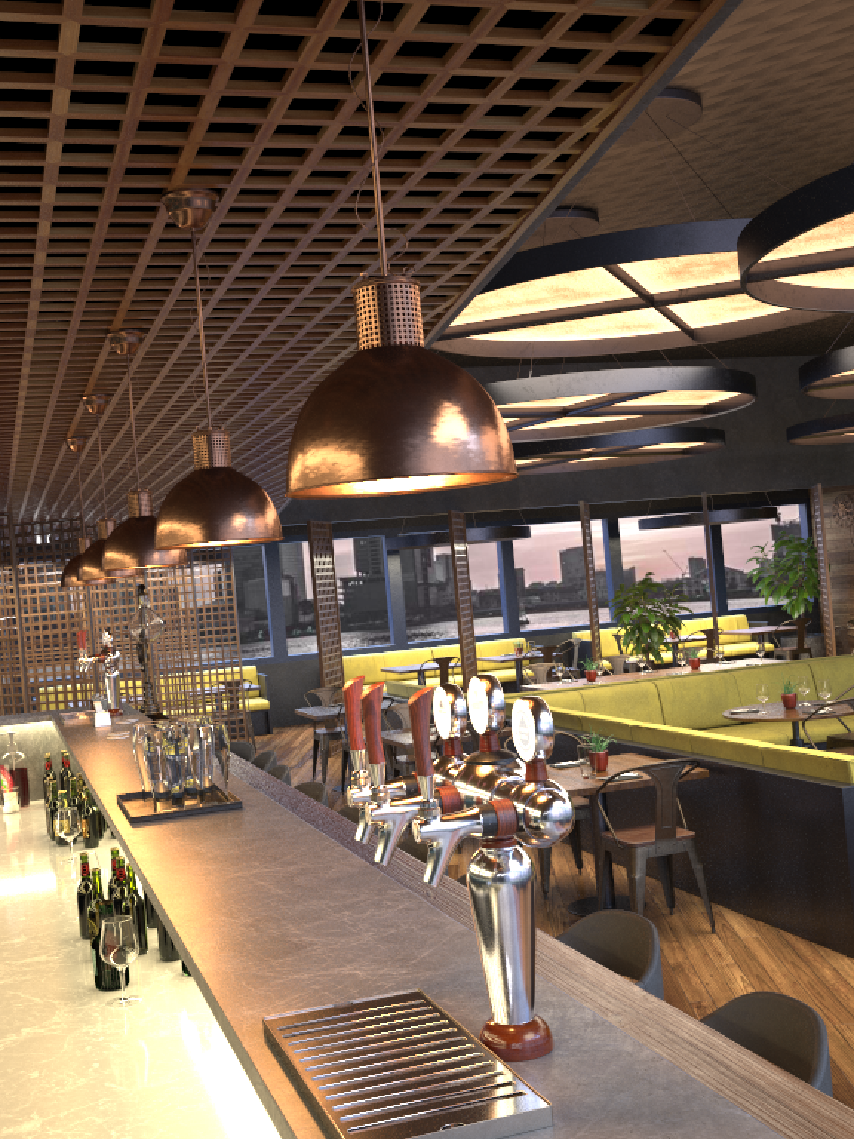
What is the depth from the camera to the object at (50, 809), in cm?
582.0
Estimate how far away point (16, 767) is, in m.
6.655
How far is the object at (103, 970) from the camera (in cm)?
341.4
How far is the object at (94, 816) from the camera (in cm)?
559.4
